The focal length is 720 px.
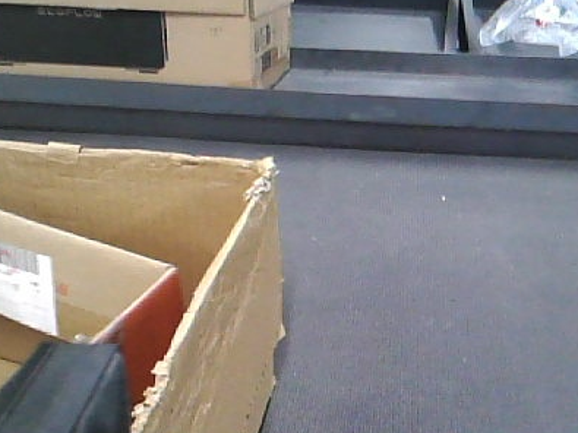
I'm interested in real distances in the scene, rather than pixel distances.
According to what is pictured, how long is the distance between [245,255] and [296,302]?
25.1 cm

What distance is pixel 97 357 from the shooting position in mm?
105

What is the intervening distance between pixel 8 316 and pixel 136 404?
0.28 metres

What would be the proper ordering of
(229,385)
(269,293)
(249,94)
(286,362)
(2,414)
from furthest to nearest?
(249,94) → (286,362) → (269,293) → (229,385) → (2,414)

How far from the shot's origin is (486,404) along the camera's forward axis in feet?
1.79

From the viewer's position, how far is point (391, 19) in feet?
5.55

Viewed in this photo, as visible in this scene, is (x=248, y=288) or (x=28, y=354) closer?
(x=248, y=288)

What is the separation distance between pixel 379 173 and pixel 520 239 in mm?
197

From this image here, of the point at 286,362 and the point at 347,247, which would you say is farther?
the point at 347,247

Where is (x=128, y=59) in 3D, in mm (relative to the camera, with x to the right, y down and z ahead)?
(-198, -195, 915)

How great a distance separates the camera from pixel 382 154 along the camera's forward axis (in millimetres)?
902

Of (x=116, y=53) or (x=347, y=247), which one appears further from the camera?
(x=116, y=53)

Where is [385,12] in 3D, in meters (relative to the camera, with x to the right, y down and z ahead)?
(0.234, -0.498, 1.737)

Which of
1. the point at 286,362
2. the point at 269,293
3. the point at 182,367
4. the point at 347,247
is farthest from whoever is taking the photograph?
the point at 347,247

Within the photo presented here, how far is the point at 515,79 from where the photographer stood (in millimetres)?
1124

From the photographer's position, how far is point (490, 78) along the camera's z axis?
1.13 meters

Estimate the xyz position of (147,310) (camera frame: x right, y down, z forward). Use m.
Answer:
(-0.072, 0.048, 0.383)

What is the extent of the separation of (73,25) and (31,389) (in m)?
0.87

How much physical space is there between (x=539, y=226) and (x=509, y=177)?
0.11 metres

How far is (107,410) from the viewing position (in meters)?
0.10

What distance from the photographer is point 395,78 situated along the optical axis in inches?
44.34

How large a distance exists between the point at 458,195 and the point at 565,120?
170 mm

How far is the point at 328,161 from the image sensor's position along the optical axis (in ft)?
2.91
